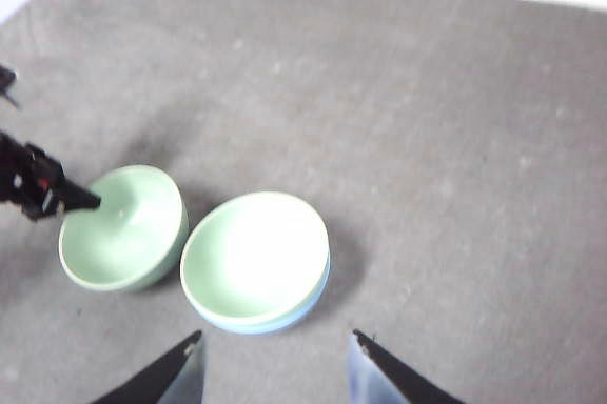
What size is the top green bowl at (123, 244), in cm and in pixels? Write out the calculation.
Actual size ≈ 12.2 cm
Edges: (61, 232), (188, 223)
Apparent size = √((188 − 61)² + (232 − 223)²) = 127 px
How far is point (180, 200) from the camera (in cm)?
49.2
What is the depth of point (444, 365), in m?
0.41
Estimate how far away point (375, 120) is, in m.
0.56
